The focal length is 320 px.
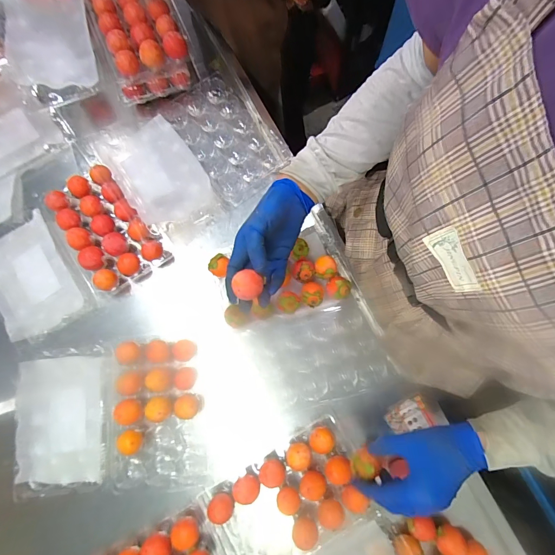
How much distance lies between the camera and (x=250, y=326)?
0.537m

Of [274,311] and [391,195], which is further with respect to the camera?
[274,311]

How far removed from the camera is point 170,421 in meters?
0.525

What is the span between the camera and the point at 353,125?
0.402 meters

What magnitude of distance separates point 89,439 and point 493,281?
1.963 ft

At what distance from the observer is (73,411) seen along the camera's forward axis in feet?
1.750

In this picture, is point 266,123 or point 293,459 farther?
point 266,123

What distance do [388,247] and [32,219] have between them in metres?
0.599

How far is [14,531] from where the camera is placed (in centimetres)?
53.3

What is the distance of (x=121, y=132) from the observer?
0.592 metres

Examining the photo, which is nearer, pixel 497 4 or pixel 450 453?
pixel 497 4

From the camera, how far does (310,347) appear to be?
530mm

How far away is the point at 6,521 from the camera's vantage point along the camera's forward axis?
53.2 centimetres

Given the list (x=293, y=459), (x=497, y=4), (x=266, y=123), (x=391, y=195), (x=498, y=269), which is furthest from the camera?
(x=266, y=123)

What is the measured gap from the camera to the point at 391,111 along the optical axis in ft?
1.286

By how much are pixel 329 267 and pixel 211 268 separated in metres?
0.195

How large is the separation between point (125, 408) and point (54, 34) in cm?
63.2

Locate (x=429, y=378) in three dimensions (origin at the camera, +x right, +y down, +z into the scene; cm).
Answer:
(22.3, 14.9, 46.5)

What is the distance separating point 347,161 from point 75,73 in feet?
1.637

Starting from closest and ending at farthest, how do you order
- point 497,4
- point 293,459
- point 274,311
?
1. point 497,4
2. point 293,459
3. point 274,311

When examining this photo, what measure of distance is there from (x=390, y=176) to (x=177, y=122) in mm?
471

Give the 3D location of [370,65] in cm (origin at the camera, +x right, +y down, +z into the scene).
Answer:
(38.5, -86.9, 134.4)

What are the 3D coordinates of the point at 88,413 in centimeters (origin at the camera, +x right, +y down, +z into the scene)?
(-30.4, 22.1, 52.8)
